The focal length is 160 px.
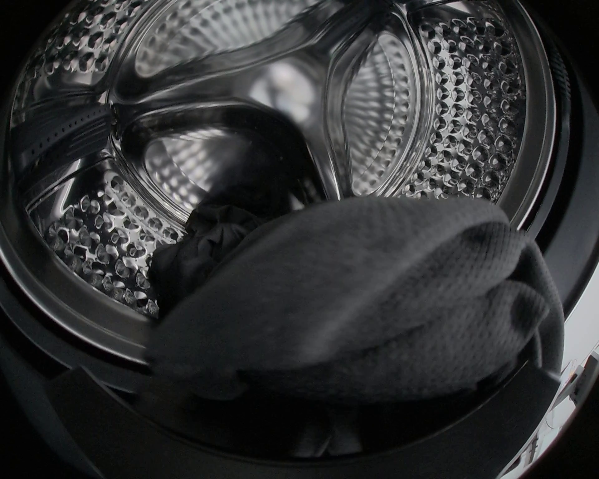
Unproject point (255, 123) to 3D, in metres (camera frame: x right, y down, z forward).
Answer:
(-0.052, -0.139, 0.165)

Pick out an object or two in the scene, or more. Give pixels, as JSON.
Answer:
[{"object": "black garment", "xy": [374, 294]}, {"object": "perforated drum", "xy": [461, 93]}]

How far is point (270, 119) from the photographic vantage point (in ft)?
0.52

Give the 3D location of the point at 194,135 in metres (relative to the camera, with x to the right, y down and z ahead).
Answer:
(-0.136, -0.134, 0.165)

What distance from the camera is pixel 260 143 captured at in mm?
187

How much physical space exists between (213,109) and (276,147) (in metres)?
0.09

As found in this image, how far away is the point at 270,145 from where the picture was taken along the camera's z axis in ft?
0.62

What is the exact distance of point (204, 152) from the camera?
17.5cm

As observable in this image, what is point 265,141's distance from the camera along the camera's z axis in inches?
7.30

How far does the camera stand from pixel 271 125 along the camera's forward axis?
0.17 m

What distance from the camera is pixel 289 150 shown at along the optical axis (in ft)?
0.63

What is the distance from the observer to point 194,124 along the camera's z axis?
15.3 cm

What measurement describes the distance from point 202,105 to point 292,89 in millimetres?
106
